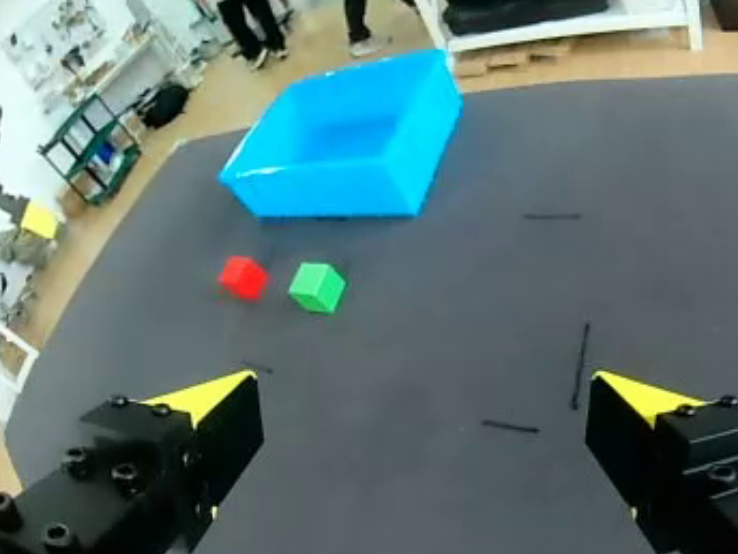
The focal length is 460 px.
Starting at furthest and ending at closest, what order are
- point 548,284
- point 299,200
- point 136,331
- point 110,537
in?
point 136,331, point 299,200, point 548,284, point 110,537

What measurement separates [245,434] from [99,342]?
573 millimetres

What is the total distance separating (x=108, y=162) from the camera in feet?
11.45

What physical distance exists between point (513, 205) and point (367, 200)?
12.9cm

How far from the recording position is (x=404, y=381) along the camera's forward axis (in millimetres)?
311

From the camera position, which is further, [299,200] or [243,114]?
[243,114]

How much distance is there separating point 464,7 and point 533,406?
1870 mm

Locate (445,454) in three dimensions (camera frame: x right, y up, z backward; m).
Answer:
(0.044, -0.111, -0.266)

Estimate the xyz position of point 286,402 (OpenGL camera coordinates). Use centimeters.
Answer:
(-6.8, -10.1, -35.1)

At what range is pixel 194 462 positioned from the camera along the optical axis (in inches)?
3.25

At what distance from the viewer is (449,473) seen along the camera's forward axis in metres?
0.26

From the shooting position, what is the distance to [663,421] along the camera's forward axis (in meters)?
0.07

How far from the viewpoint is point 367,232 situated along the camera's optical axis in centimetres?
41.9

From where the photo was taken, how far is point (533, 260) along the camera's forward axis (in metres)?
0.31

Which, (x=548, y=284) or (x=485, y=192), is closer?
(x=548, y=284)

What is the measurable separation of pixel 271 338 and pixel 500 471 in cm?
23.4

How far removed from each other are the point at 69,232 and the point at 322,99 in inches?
160.92

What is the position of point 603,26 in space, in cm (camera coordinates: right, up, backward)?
(89.1, 96.4, -139.3)

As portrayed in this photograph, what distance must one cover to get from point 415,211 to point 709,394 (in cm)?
27.5

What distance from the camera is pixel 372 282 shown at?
0.38 meters

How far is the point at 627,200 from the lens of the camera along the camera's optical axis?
29.6cm

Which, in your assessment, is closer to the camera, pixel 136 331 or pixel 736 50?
pixel 136 331

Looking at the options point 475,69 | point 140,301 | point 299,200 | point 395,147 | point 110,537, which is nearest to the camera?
point 110,537
